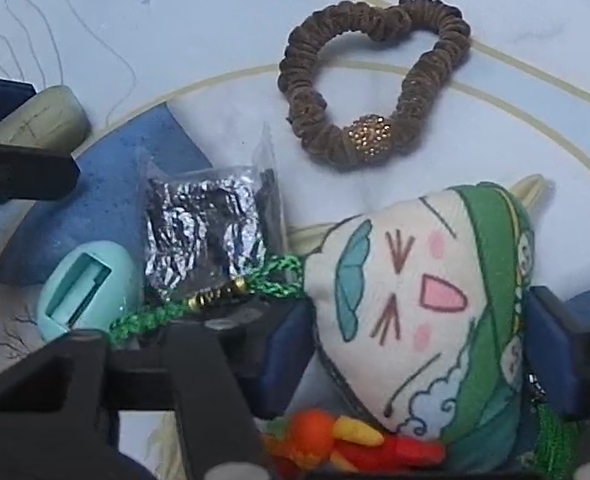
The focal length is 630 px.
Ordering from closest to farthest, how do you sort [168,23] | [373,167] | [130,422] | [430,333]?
[430,333] < [130,422] < [373,167] < [168,23]

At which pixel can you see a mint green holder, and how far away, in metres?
(88, 281), 0.192 metres

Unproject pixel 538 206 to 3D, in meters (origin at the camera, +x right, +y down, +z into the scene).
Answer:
(0.080, -0.010, 0.198)

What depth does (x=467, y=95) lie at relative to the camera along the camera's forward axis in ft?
0.72

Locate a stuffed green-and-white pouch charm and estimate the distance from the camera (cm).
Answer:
[429, 302], 12.9 cm

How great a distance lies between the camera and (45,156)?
0.20m

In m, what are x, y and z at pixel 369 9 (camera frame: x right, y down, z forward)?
(0.026, -0.085, 0.221)

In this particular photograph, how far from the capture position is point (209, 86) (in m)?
0.24

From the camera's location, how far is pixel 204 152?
22.6 cm

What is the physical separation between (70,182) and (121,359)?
0.457 ft

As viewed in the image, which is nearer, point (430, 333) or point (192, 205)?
point (430, 333)

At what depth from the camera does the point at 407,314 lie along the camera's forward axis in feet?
0.42

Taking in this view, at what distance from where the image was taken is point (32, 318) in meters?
0.21

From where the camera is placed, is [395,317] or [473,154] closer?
[395,317]

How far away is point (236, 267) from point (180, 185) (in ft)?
0.11

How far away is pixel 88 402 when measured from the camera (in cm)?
7.8

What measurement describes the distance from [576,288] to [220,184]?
11.7 centimetres

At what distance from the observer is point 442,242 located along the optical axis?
0.438 ft

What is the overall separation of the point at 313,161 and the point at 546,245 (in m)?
0.08
